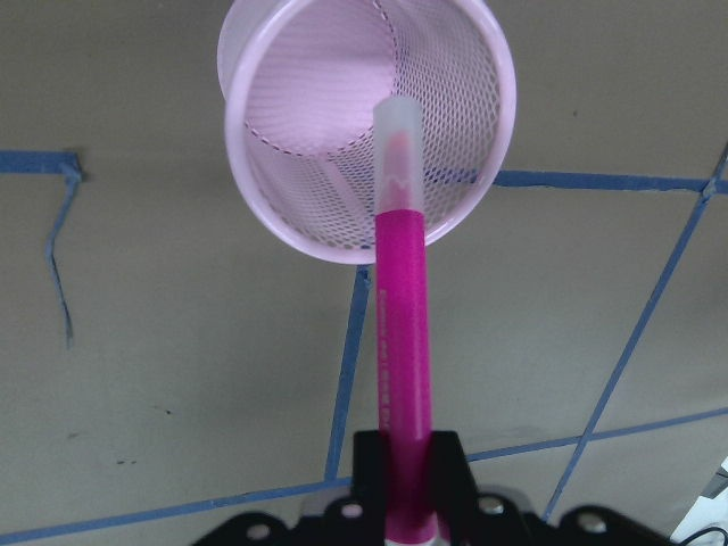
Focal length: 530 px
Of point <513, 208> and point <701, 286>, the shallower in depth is point <513, 208>.
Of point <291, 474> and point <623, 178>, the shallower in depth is point <623, 178>.
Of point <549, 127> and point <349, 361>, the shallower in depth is point <549, 127>.
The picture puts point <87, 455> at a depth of 313mm.
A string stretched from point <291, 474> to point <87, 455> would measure 136mm.
